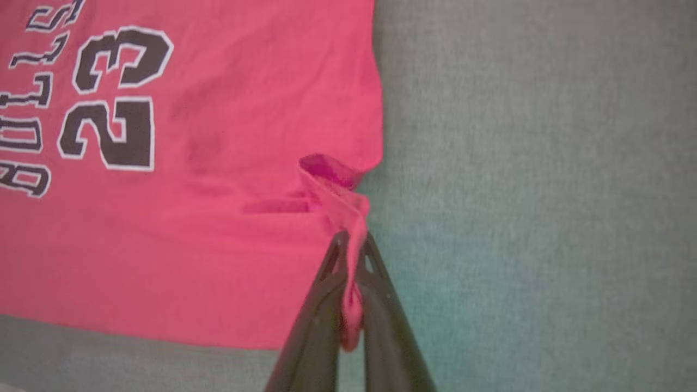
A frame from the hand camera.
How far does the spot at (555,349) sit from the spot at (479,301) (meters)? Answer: 0.044 meters.
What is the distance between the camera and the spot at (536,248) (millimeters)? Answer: 133 millimeters.
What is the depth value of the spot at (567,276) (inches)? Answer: 5.1 inches.
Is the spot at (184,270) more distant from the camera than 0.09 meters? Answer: Yes.
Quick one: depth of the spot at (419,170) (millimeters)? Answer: 142 millimeters.
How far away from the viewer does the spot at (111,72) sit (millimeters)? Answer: 166 millimeters.
